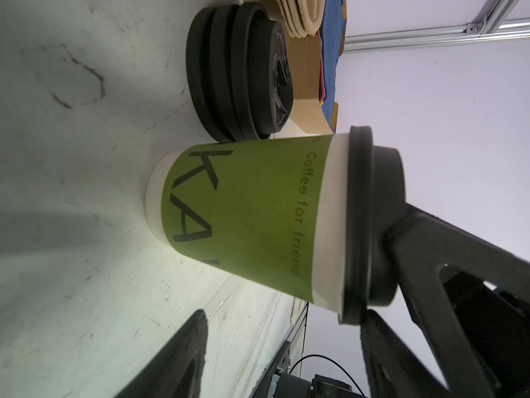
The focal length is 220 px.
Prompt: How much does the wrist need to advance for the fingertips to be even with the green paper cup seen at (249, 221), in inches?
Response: 0.6 in

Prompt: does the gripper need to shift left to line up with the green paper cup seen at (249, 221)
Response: yes

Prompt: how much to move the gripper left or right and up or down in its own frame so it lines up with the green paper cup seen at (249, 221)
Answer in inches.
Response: 0.6 in to the left; 1.5 in up

